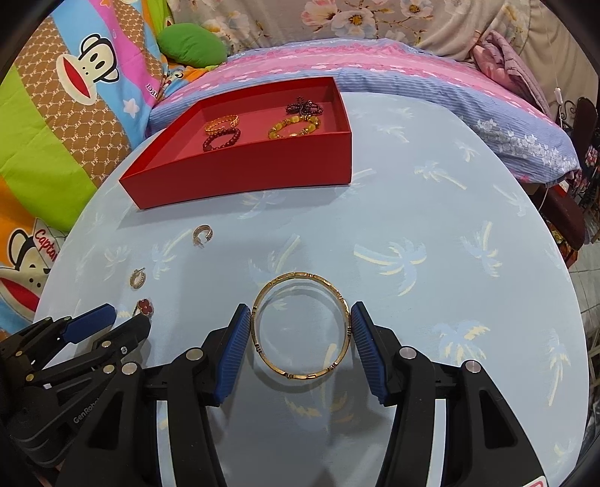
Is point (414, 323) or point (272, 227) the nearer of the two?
point (414, 323)

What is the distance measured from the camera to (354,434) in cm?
9.0

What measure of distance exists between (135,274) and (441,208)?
0.904 ft

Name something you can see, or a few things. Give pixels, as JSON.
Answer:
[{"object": "thin rigid gold bangle", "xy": [301, 326]}]

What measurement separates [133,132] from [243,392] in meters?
0.59

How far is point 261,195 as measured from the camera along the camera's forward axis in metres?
0.20

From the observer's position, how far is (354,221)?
17.1cm

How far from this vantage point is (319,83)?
0.994ft

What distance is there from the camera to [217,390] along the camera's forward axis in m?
0.06

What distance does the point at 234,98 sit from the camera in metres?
0.33

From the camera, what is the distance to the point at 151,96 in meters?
0.44

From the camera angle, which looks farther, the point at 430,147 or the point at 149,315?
the point at 430,147

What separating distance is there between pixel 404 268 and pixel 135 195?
0.27m

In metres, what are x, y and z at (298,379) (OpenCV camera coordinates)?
(-0.002, 0.070, 0.113)

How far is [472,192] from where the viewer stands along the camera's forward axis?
0.567 feet

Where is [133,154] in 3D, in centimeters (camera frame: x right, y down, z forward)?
(-35.8, -20.9, 36.9)

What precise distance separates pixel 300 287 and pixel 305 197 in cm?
8.3

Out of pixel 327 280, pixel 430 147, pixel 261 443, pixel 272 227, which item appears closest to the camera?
pixel 261 443
